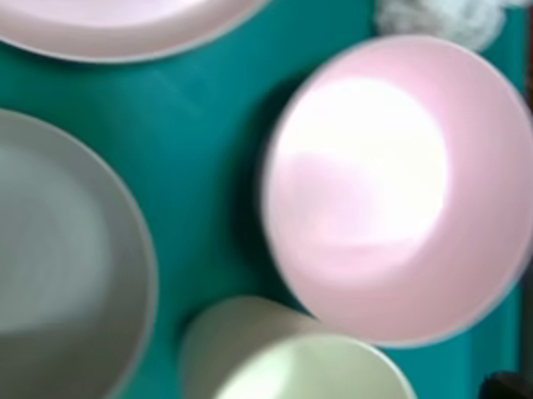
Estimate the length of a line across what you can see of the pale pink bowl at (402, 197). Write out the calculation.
Actual size ~ 12.0 cm
Edge pixels: (403, 37), (403, 345)
Size in pixels = 345 - 37 = 308 px
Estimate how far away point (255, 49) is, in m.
0.253
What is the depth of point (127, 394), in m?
0.253
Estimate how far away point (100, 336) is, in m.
0.229
